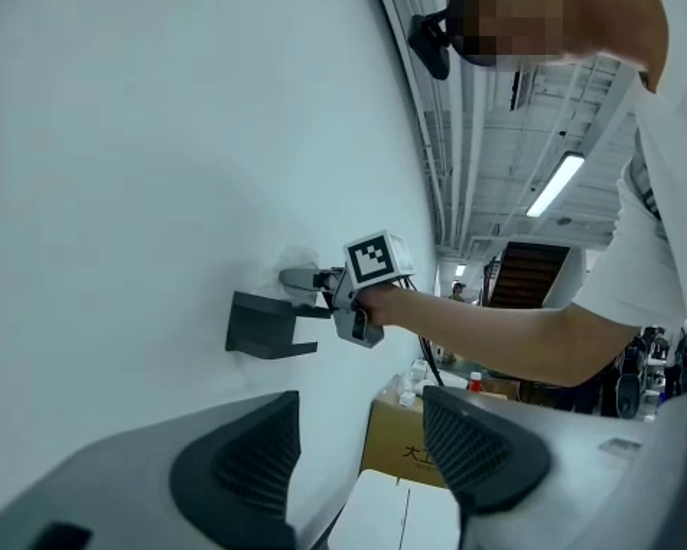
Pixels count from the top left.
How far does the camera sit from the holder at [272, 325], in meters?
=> 0.455 m.
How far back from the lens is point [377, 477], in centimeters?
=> 66.7 cm.
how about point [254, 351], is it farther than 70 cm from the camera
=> Nope.
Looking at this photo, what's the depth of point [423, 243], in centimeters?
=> 235.4 cm.
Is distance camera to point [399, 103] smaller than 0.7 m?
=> Nope.
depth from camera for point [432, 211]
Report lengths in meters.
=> 2.905 m.
